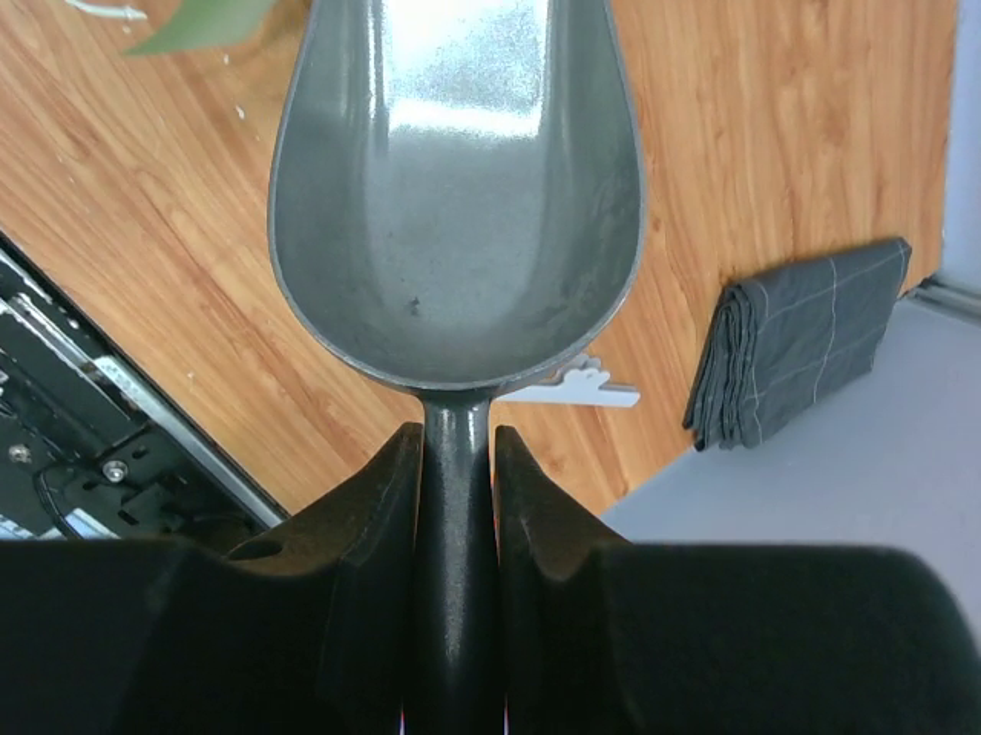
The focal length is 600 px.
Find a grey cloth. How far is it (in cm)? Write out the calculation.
Position in the image: (799, 328)
Edges: (688, 402), (910, 254)
Size in the image = sqrt((910 - 688)**2 + (402 - 254)**2) = 267 px
Physical size ~ 28.2 cm
Distance = focal length * physical size / size in the image = 600 * 28.2 / 267 = 63.4 cm
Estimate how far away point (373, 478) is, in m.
0.105
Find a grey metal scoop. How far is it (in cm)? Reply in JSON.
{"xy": [457, 184], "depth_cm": 15.5}
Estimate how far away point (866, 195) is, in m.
0.572
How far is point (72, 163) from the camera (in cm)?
30.7
